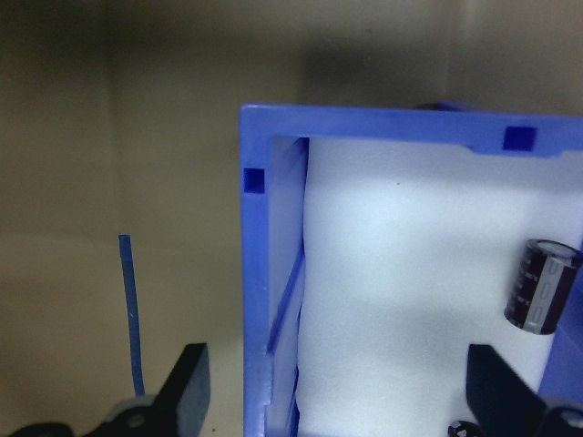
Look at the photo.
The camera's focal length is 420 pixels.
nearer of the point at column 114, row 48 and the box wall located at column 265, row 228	The box wall located at column 265, row 228.
